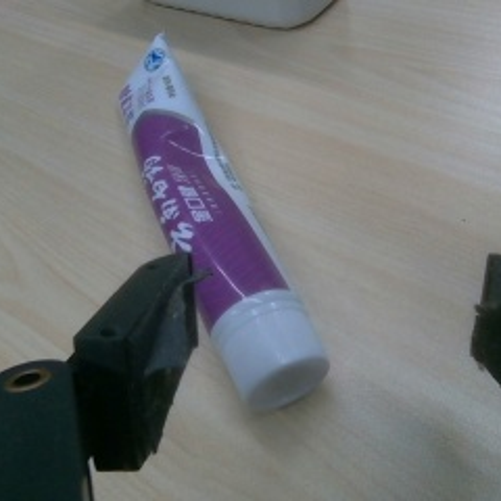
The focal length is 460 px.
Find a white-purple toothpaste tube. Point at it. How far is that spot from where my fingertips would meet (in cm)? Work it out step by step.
Where the fingertips would meet: at (331, 276), depth ~ 11.2 cm
White-purple toothpaste tube: at (251, 309), depth ~ 12.6 cm
Forward = object depth - fingertip depth = 12.6 - 11.2 = 1.4 cm
Right of the fingertips ~ -2.1 cm
Down from the fingertips ~ 1.0 cm
Distance = sqrt(forward**2 + right**2 + down**2) = sqrt(1.4**2 + (-2.1)**2 + 1.0**2) = 2.7 cm
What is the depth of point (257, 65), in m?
0.251
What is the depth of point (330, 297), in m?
0.160
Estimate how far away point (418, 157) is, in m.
0.194
